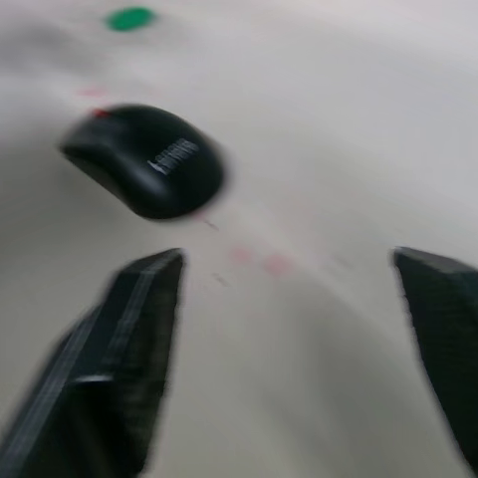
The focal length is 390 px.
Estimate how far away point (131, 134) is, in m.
0.222
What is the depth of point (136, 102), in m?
0.295
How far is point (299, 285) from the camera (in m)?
0.173
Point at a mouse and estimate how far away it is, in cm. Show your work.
Pixel: (141, 151)
Edges: (115, 196), (178, 116)
Size in pixels = √((178 − 115)² + (196 − 116)²) = 102 px
Actual size ≈ 6.1 cm
Distance = focal length × actual size ÷ size in pixels = 390 × 6.1 ÷ 102 = 23.3 cm
